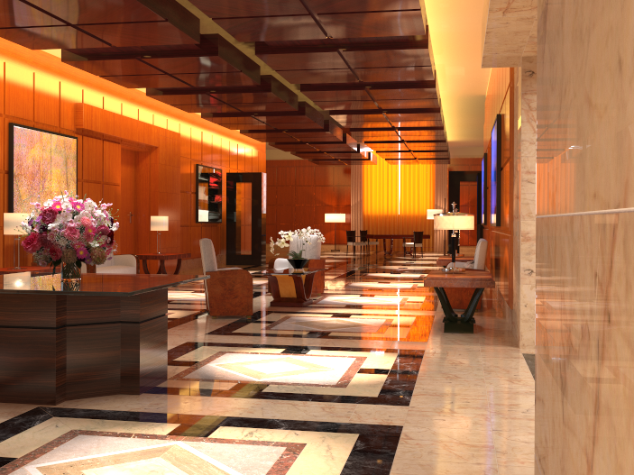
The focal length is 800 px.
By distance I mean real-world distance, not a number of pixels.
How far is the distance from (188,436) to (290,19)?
5151 millimetres

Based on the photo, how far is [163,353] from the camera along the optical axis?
583 cm

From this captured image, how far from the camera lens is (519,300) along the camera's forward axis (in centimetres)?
764

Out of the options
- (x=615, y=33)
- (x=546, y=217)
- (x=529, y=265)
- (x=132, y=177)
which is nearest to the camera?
(x=615, y=33)

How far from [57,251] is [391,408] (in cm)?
252

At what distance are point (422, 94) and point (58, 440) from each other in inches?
392

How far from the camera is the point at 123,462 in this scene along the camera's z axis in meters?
3.89

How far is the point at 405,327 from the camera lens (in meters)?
8.96

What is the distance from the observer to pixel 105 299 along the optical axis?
17.6ft

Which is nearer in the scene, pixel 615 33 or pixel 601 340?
pixel 615 33

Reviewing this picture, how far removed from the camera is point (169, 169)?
56.9 feet

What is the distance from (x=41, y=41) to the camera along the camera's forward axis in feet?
30.5

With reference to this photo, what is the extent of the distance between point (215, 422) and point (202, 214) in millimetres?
15476

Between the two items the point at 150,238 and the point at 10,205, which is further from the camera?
the point at 150,238

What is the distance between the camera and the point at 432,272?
9147 mm

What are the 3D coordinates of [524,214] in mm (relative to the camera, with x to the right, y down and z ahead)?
(1937, -220, 7488)

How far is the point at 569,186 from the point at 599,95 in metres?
0.32

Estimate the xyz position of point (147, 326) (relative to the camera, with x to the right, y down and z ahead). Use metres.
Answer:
(-1.17, 0.62, 5.52)

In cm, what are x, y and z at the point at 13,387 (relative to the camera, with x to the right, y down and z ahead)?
(-195, 96, 513)

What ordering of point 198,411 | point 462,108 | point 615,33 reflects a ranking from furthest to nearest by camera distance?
point 462,108 → point 198,411 → point 615,33

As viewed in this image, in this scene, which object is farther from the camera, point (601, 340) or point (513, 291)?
point (513, 291)

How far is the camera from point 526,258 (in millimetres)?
7493

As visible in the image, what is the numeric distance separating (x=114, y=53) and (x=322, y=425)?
23.7ft
